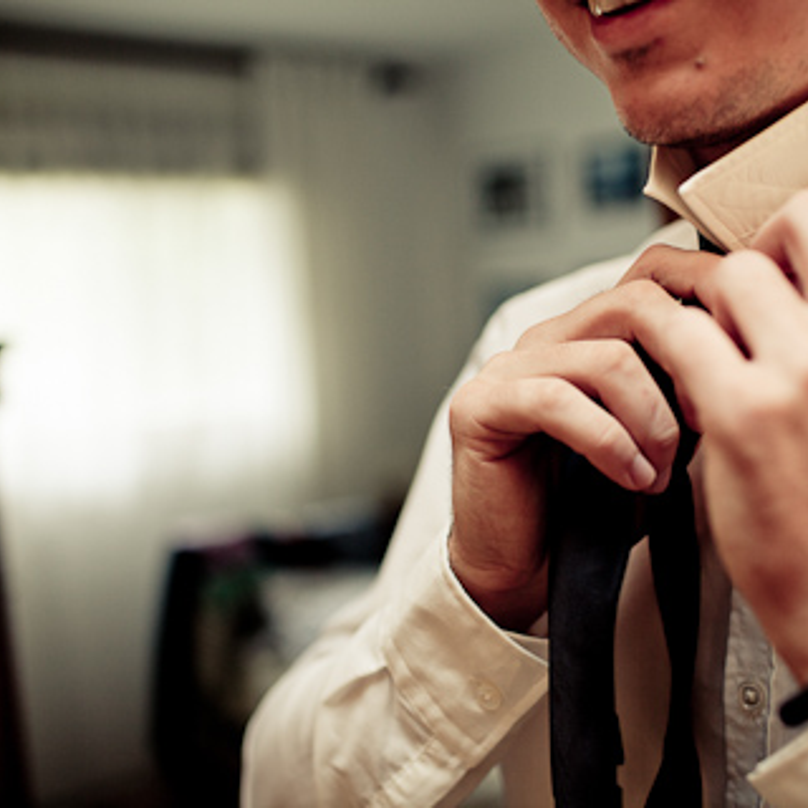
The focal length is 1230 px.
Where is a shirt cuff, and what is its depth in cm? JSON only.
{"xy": [458, 662], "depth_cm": 61.6}
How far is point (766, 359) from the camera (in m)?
0.545
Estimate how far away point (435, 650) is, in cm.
61.8
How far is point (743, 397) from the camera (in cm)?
54.3
